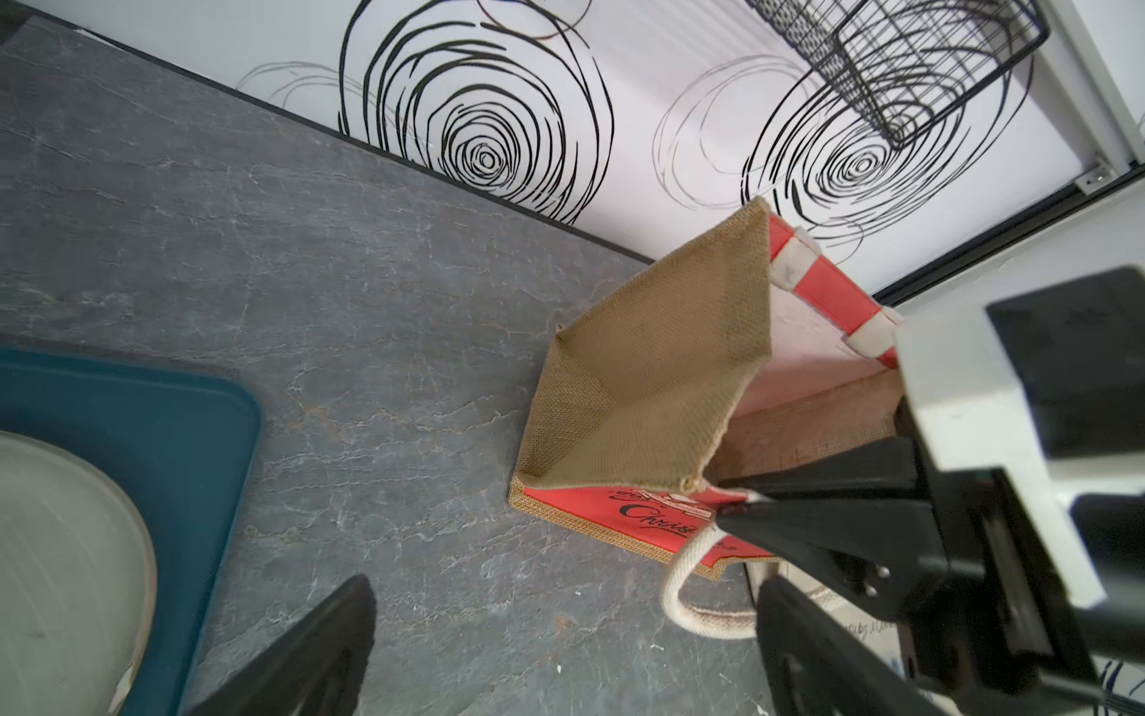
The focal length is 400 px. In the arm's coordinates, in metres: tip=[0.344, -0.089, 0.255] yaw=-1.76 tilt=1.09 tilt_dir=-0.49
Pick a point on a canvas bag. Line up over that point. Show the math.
Canvas bag: pixel (721, 374)
Spot straight below the gripper: (394, 608)
Error right in the image ≈ 0.102 m
Error up in the image ≈ 0.092 m
Image right, in the arm's axes = (cos(yaw), sin(yaw)) = (cos(-1.76), sin(-1.76)) = (-0.188, -0.982)
Image up, in the arm's axes = (-sin(yaw), cos(yaw)) = (0.982, -0.188)
Move = error right * image right + error up * image up = 0.102 * (-0.188, -0.982) + 0.092 * (0.982, -0.188) = (0.071, -0.117) m
Goal = tip + move = (0.344, -0.089) + (0.071, -0.117) = (0.415, -0.206) m
Distance to move = sqrt(0.071^2 + (-0.117)^2) = 0.137 m
Lined up before the move (within 0.02 m)? 0.137 >= 0.02, so no
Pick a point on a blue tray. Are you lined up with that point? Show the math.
Blue tray: pixel (164, 428)
Spot straight below the gripper: (394, 608)
Error right in the image ≈ -0.161 m
Error up in the image ≈ 0.093 m
Image right, in the arm's axes = (cos(yaw), sin(yaw)) = (cos(-1.76), sin(-1.76)) = (-0.188, -0.982)
Image up, in the arm's axes = (-sin(yaw), cos(yaw)) = (0.982, -0.188)
Move = error right * image right + error up * image up = -0.161 * (-0.188, -0.982) + 0.093 * (0.982, -0.188) = (0.122, 0.141) m
Goal = tip + move = (0.344, -0.089) + (0.122, 0.141) = (0.466, 0.052) m
Distance to move = sqrt(0.122^2 + 0.141^2) = 0.186 m
Lined up (within 0.02 m)? 0.186 >= 0.02, so no
